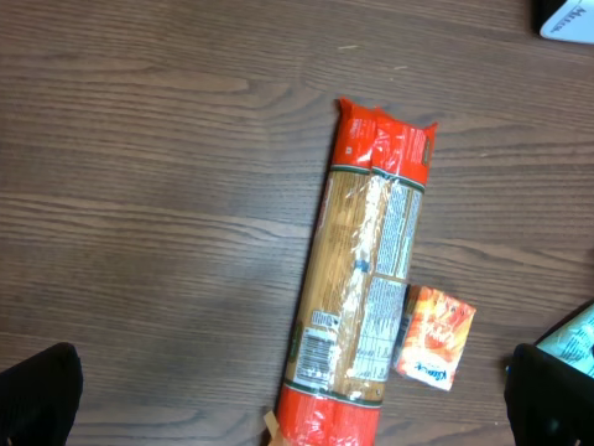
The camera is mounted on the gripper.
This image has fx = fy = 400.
<question>At what distance from the camera does the point at [378, 380] appear, in millimetres?</question>
<answer>320</answer>
<question>Can you tell how far the point at [483, 138] is from the camera, in millimetres?</question>
<answer>385</answer>
<question>the point at [203, 141] vs the point at [563, 66], which is further away</question>
<answer>point at [563, 66]</answer>
